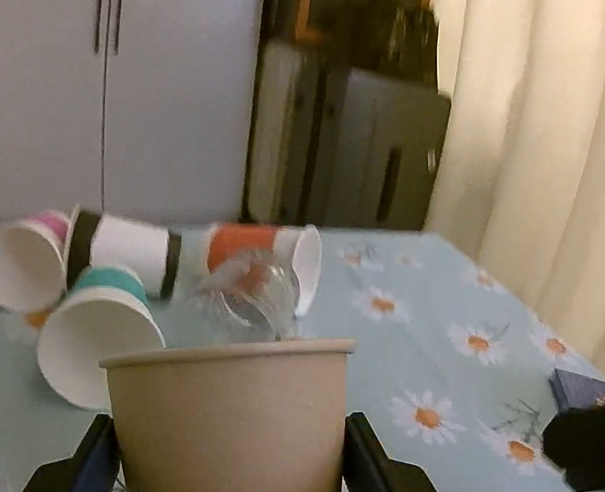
Checking: how far is pixel (69,6) from my camera right now (inches)? Leave out the unit.
Answer: 45
Is a tan paper cup in the frame? Return a boolean.
Answer: True
What's the distance from my viewpoint to pixel (23,204) (inches)? Leave out the unit.
Answer: 52
